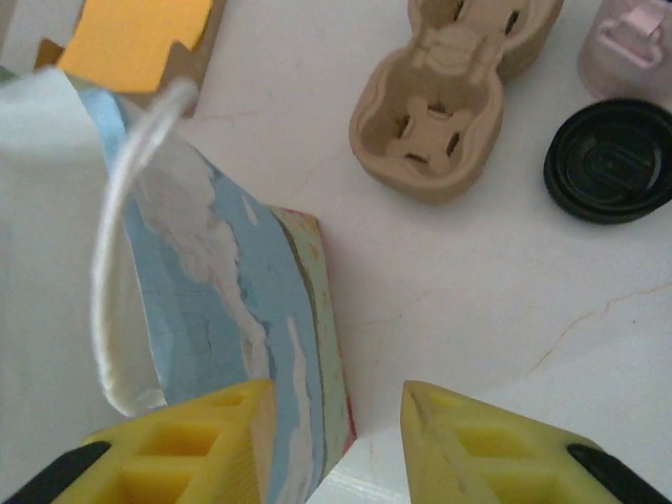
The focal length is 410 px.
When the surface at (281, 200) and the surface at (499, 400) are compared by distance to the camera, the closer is the surface at (499, 400).
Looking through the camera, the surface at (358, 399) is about 37.0 cm away.
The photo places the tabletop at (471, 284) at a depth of 35.5 cm.
